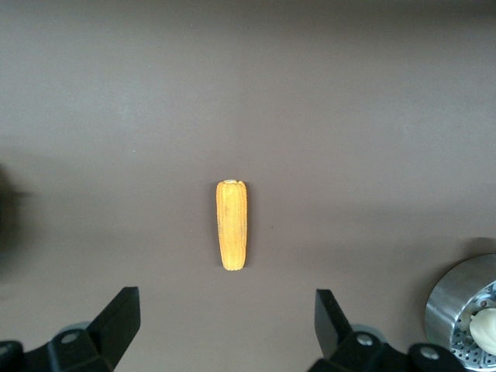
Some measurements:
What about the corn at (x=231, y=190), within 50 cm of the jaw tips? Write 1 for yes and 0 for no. 1
